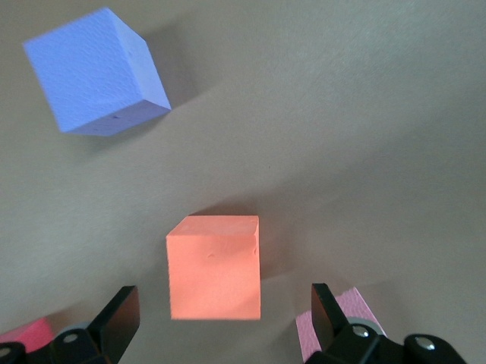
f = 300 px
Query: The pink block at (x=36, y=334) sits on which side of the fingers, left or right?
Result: Left.
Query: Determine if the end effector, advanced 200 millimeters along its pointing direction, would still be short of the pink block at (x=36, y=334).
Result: No.
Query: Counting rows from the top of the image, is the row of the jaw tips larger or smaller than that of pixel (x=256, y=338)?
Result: Smaller.
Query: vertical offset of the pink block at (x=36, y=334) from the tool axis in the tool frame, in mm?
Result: 87 millimeters down.
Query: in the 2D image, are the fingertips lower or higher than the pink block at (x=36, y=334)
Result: Higher.
